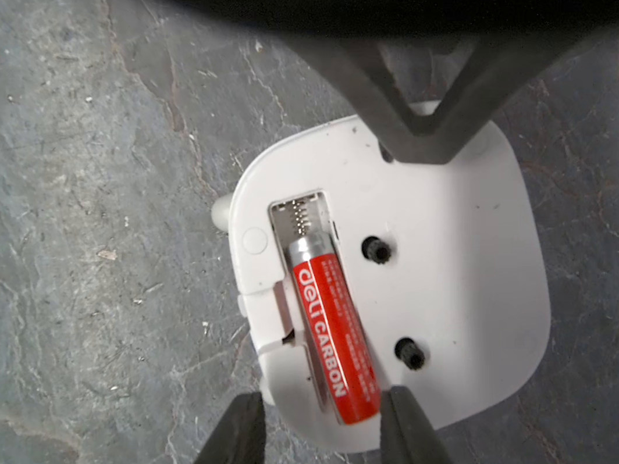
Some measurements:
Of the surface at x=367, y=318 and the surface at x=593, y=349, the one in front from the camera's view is the surface at x=367, y=318.
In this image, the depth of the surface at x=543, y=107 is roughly 0.151 m.
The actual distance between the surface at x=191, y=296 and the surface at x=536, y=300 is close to 0.116 m.
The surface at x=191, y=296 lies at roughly 0.148 m from the camera.
